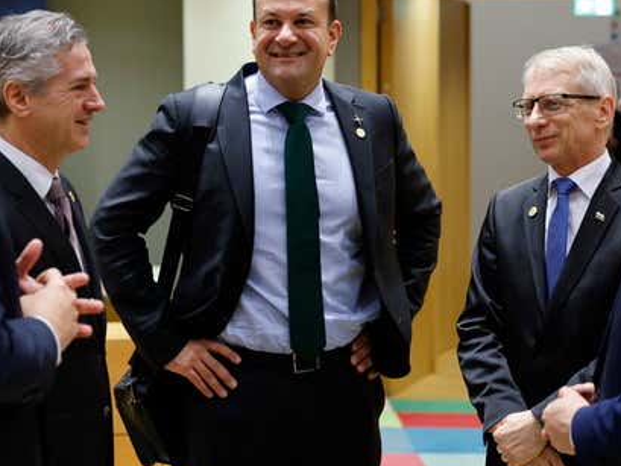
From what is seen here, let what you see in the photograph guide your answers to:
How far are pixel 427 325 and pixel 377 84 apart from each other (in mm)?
1646

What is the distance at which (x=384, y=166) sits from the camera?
3375mm

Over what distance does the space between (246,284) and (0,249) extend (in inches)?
46.5

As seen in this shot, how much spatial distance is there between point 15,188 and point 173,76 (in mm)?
5612

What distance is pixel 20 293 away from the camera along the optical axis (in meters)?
2.20

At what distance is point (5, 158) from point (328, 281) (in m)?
0.82

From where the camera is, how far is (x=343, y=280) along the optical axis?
3.28m

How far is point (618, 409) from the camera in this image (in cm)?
246

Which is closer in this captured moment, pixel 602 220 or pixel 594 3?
pixel 602 220

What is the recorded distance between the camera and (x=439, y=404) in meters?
8.42

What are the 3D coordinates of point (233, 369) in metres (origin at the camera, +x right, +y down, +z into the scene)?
(-0.18, 0.32, 3.24)

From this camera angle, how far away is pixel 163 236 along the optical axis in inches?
329

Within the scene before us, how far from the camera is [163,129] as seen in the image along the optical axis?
3284 mm

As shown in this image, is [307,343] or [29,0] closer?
[307,343]

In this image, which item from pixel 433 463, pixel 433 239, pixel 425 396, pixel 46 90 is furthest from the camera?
pixel 425 396

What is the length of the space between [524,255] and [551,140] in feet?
0.95

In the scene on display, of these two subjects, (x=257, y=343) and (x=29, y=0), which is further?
(x=29, y=0)

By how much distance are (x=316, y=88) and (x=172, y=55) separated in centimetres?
514

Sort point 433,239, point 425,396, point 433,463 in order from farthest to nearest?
point 425,396 > point 433,463 > point 433,239

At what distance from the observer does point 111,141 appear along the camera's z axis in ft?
27.4

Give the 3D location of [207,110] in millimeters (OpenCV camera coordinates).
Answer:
(-246, -293, 3288)

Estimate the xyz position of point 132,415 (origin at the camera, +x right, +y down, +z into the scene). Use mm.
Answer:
(-433, 444, 3372)

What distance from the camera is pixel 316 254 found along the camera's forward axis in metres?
3.20
